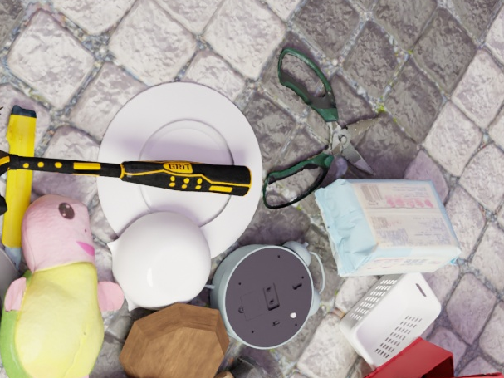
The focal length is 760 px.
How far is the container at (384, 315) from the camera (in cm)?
98.6
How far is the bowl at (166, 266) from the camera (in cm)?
84.2
